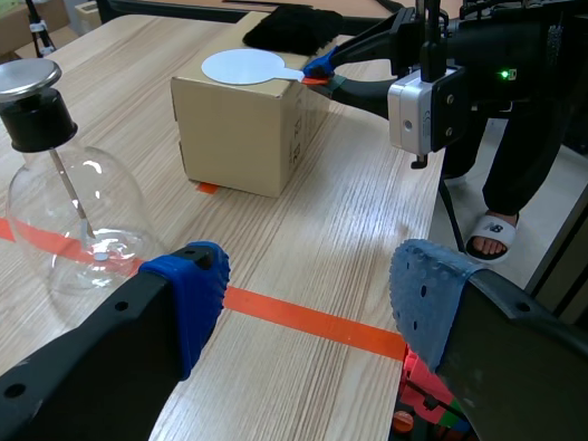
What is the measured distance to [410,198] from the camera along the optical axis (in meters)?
0.410

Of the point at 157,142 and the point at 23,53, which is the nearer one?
the point at 157,142

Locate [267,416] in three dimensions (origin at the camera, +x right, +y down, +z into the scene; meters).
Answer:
(-0.016, 0.119, 0.259)

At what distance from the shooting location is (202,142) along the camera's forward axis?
392mm

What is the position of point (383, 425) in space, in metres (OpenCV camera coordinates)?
(0.053, 0.122, 0.256)

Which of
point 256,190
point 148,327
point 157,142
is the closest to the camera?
point 148,327

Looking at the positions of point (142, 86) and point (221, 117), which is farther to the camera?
point (142, 86)

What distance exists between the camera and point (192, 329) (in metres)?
0.119

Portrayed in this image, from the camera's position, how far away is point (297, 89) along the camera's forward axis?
37.8 cm

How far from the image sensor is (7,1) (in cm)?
192.1

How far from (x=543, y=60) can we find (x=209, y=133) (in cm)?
25.3

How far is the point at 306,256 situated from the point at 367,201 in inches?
3.50

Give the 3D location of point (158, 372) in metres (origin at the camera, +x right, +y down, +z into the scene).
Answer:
(-0.033, 0.038, 0.105)

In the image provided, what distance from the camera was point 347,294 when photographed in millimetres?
328

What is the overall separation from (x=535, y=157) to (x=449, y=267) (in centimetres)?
126.4

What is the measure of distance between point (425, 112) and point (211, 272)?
0.593 ft

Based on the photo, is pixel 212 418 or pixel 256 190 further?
pixel 256 190

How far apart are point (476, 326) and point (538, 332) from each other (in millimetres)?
19

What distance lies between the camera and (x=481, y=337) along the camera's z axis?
0.329ft

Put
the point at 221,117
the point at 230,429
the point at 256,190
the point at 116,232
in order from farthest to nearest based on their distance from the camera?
the point at 256,190 → the point at 221,117 → the point at 116,232 → the point at 230,429

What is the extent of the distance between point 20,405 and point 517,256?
1.494 meters

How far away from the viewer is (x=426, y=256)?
123 millimetres

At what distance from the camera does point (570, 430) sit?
0.077m
